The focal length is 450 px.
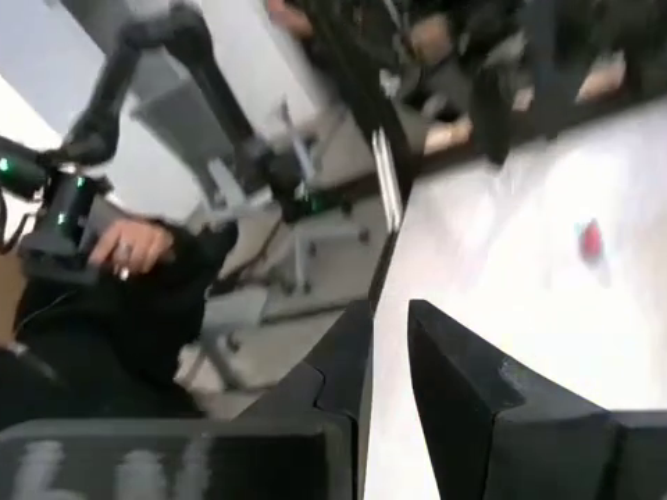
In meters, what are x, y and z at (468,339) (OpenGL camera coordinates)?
(0.026, -0.017, -0.083)

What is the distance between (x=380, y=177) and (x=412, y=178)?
0.248 ft

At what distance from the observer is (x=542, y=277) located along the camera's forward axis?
47.9 centimetres

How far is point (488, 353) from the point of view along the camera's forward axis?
0.077 metres

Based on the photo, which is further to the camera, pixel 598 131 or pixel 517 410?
pixel 598 131

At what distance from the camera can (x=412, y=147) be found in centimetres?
83.5

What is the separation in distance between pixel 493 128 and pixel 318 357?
275 mm

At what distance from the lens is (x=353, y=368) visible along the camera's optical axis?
72 mm

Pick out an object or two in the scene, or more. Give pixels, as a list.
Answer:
- person (78, 346)

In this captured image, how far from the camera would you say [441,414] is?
84mm

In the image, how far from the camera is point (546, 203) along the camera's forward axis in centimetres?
56.7

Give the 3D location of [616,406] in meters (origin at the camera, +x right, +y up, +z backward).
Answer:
(0.223, -0.123, -0.339)

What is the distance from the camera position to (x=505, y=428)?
0.187 feet

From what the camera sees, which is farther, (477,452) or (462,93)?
(462,93)

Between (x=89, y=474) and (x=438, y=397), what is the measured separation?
0.064 metres

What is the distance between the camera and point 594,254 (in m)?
0.451

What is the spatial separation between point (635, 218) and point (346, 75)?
473 mm

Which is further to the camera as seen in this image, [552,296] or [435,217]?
[435,217]
